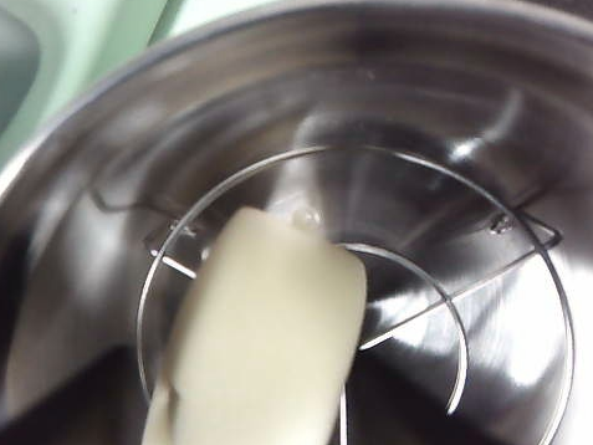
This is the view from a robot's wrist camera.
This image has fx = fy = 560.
1. Compared with panning right, does panning the camera left carry more or less chance of the steel pot at (54, 218) blocking the middle of the view?
a: more
b: less
a: more
2. Splitting the image down the middle and listing items per half, on which half's list, right or left, does the steel pot at (54, 218) appear?
a: left
b: right
a: left
